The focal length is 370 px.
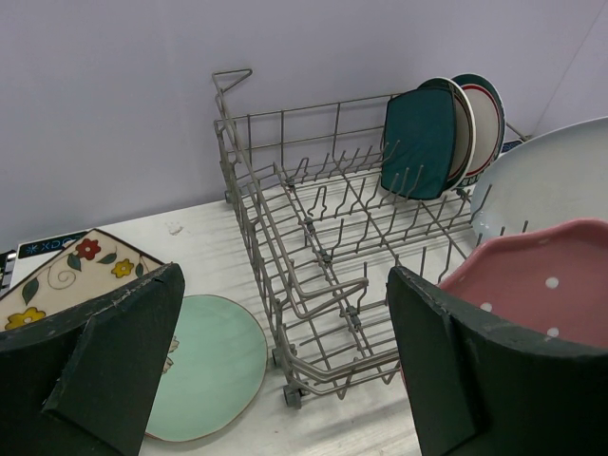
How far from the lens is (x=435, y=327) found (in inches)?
3.79

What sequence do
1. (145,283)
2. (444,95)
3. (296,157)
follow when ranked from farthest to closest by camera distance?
(296,157) → (444,95) → (145,283)

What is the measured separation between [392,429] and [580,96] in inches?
31.56

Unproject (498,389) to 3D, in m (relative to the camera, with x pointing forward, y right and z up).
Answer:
(0.066, 0.036, -0.029)

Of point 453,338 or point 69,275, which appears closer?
point 453,338

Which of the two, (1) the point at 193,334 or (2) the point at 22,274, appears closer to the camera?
(1) the point at 193,334

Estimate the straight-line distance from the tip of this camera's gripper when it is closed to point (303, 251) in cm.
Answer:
48.2

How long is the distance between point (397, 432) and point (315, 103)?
52.7 cm

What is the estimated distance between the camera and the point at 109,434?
3.72 inches

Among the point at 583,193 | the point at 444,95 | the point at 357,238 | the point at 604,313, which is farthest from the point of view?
the point at 357,238

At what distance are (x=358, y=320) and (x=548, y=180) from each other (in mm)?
340

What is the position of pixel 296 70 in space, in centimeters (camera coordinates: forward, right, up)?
(61.0, 0.0, 26.4)

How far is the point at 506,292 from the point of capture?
235 millimetres

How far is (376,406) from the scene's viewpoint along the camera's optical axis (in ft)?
1.559

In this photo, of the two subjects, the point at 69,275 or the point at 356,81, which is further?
the point at 356,81

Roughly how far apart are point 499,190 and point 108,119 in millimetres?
619

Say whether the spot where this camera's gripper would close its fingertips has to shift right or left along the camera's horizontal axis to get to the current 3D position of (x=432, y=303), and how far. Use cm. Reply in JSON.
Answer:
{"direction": "right", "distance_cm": 4.2}

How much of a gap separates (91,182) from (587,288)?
66.2 centimetres

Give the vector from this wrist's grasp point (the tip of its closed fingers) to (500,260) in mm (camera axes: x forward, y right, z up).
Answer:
(80, 132, -1)

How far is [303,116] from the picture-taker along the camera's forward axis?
26.54 inches

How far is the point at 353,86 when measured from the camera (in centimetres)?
66.5

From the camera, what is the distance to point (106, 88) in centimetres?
52.7

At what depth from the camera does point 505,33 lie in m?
0.694

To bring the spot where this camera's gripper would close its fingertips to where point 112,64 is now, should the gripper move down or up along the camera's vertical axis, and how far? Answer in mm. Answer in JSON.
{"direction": "up", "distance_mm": 248}

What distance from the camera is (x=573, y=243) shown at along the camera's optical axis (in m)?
0.220

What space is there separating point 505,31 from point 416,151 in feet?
0.999

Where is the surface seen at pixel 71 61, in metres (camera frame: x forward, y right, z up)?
(0.490, -0.299, 0.226)
